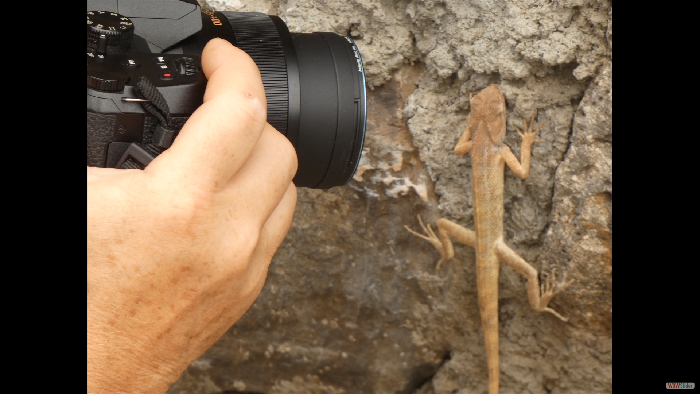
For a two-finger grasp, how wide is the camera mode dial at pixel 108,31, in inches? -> Probably around 0.8 inches.
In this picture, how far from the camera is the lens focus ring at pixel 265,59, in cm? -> About 39.6 centimeters from the camera.
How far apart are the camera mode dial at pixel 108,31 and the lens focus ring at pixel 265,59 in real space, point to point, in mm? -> I'd say 76 millimeters.
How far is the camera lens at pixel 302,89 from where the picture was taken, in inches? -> That's 15.7 inches.
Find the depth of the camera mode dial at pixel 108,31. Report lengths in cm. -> Looks like 35.5 centimeters.
